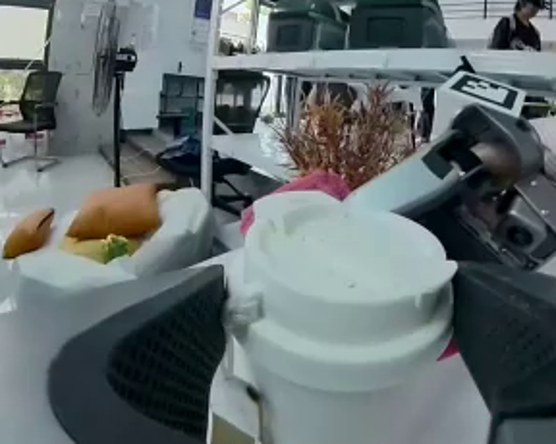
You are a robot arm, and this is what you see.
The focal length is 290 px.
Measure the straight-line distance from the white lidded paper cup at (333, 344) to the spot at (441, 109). 0.196 metres
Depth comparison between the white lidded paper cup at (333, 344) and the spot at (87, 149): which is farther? the spot at (87, 149)
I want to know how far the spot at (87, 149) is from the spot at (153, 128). 0.923 metres
